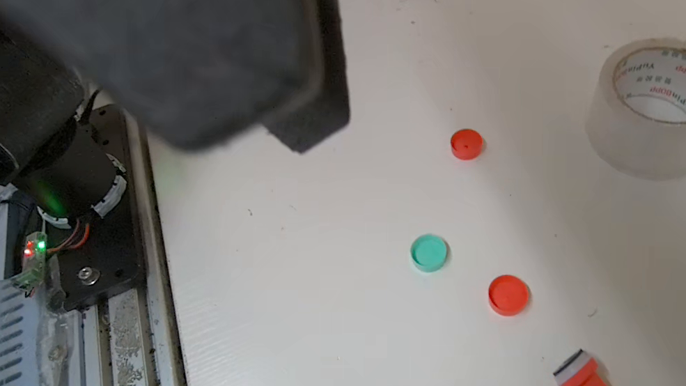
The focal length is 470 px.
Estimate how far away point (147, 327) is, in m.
0.344
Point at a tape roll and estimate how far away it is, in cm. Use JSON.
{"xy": [668, 89], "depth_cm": 38.0}
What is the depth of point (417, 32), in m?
0.470
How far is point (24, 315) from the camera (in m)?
0.355
